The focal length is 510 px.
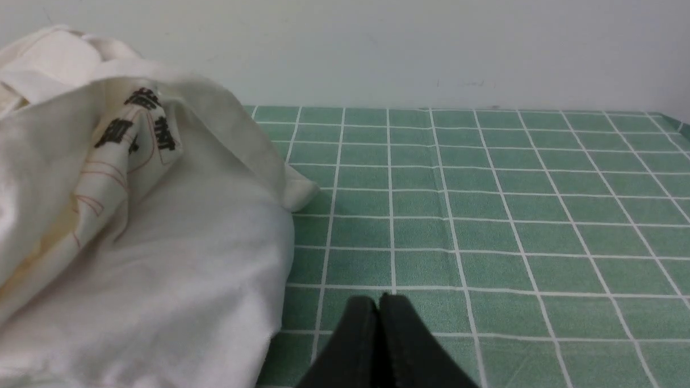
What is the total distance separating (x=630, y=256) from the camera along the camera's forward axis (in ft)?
1.322

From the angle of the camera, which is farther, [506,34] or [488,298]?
[506,34]

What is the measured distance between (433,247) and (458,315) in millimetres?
69

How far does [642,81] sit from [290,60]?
39.5cm

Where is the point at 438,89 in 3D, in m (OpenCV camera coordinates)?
(0.107, -0.119, 0.585)

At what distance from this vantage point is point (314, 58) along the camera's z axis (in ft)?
1.816

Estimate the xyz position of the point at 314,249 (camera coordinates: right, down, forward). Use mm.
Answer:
(-23, 42, 393)

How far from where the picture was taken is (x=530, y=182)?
1.575ft

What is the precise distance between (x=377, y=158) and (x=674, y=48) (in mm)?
348

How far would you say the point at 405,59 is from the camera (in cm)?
55.6

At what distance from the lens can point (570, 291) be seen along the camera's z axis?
370 millimetres

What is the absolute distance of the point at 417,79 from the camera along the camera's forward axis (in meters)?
0.575

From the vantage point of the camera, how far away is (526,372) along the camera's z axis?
1.028 ft

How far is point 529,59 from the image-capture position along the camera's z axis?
1.831ft

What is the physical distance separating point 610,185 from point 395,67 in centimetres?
24.8

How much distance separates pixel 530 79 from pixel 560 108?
2.44 inches

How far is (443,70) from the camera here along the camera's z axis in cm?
56.6

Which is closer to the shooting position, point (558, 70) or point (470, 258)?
point (470, 258)

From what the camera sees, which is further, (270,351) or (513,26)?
(513,26)

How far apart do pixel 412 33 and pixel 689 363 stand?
14.86 inches

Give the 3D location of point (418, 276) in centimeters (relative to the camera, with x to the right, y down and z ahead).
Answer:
(5.3, 6.0, 37.5)
